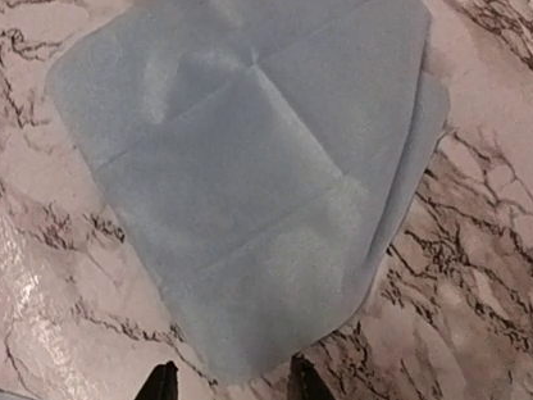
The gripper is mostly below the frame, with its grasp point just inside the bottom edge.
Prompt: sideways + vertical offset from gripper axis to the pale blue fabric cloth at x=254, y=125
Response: 0.008 m right, then 0.033 m up

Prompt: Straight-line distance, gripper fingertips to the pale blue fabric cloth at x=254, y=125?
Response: 0.083 m

